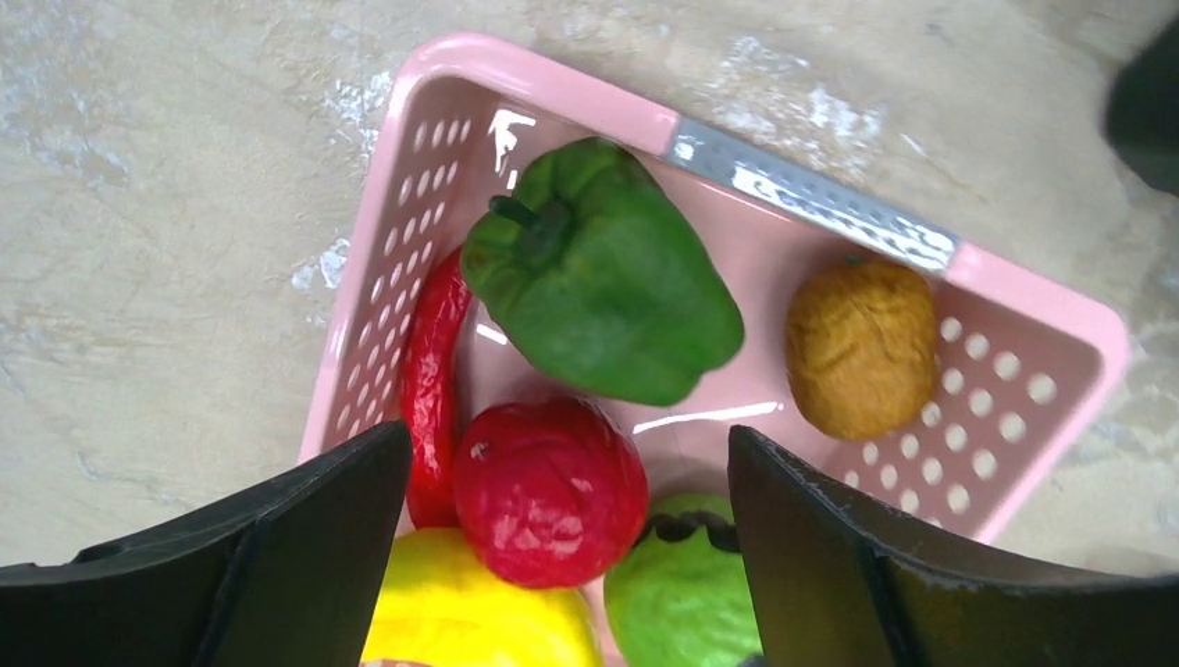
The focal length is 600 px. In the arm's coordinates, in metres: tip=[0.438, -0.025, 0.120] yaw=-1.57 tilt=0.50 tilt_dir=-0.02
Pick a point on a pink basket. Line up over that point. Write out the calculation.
Pink basket: pixel (738, 181)
Where the gripper would land: (571, 375)
Error right in the picture ≈ 0.042 m
Error up in the picture ≈ 0.059 m
Picture right, in the arm's axes = (cos(yaw), sin(yaw)) = (cos(-1.57), sin(-1.57)) = (0.001, -1.000)
Picture up, in the arm's axes = (-sin(yaw), cos(yaw)) = (1.000, 0.001)
Move = error right × picture right + error up × picture up = 0.042 × (0.001, -1.000) + 0.059 × (1.000, 0.001) = (0.059, -0.042) m
Target = tip + move = (0.438, -0.025) + (0.059, -0.042) = (0.497, -0.067) m
Length of the move = √(0.059² + (-0.042)²) = 0.072 m
Lined up before the move (within 0.02 m)? 0.072 ≥ 0.02, so no
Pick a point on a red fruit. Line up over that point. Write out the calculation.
Red fruit: pixel (551, 478)
Where the gripper would land: (571, 375)
Error right in the picture ≈ -0.007 m
Error up in the picture ≈ -0.040 m
Picture right, in the arm's axes = (cos(yaw), sin(yaw)) = (cos(-1.57), sin(-1.57)) = (0.001, -1.000)
Picture up, in the arm's axes = (-sin(yaw), cos(yaw)) = (1.000, 0.001)
Move = error right × picture right + error up × picture up = -0.007 × (0.001, -1.000) + (-0.040) × (1.000, 0.001) = (-0.040, 0.007) m
Target = tip + move = (0.438, -0.025) + (-0.040, 0.007) = (0.398, -0.018) m
Length of the move = √((-0.040)² + 0.007²) = 0.041 m
Lined up before the move (within 0.02 m)? 0.041 ≥ 0.02, so no
